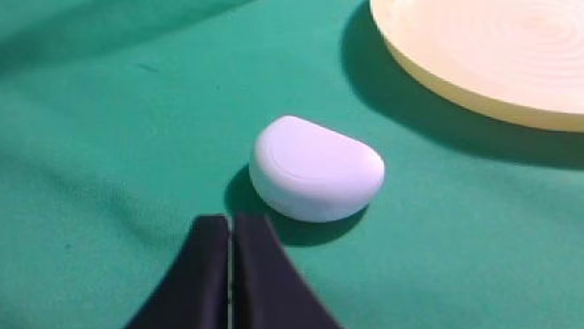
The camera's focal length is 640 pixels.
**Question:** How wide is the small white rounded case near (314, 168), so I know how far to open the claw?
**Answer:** Maybe 5.5 cm.

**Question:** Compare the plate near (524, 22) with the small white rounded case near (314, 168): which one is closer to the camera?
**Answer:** That's the small white rounded case.

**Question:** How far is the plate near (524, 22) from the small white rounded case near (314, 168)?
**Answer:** It's about 17.3 cm.

